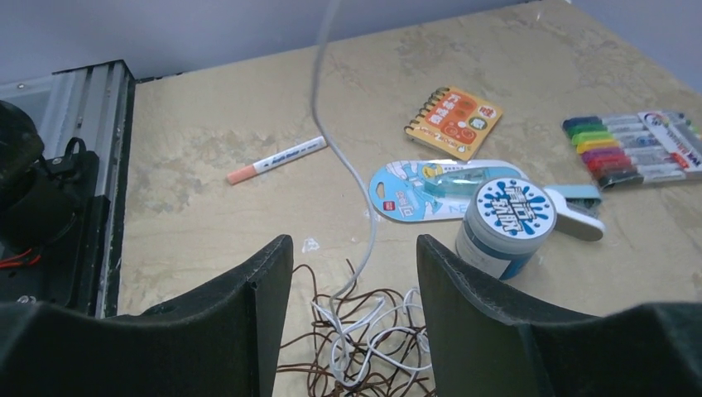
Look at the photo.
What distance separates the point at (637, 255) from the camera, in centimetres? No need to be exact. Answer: It's about 33 cm away.
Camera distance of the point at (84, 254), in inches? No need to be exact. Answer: Somewhere near 14 in.
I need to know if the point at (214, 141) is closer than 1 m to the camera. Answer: yes
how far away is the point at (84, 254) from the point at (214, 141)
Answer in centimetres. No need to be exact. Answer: Close to 18 cm.
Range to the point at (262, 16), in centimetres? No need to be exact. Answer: Roughly 54 cm from the viewpoint.
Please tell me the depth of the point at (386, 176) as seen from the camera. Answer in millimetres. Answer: 389 mm from the camera.
